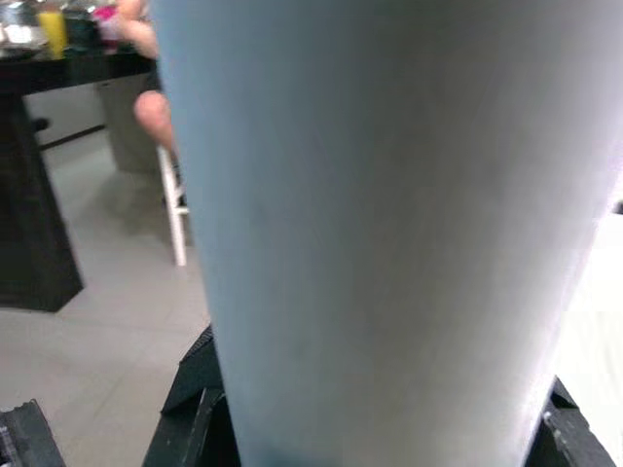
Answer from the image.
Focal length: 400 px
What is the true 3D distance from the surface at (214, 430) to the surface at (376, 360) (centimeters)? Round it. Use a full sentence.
The segment joining the surface at (214, 430) and the surface at (376, 360) has a length of 3 cm.
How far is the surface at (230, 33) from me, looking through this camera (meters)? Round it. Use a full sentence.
Looking through the camera, the surface at (230, 33) is about 0.04 m away.
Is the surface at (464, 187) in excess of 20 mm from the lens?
yes
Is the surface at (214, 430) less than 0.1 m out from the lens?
yes
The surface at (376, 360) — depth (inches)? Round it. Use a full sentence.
The estimated depth of the surface at (376, 360) from the camera is 2 in.
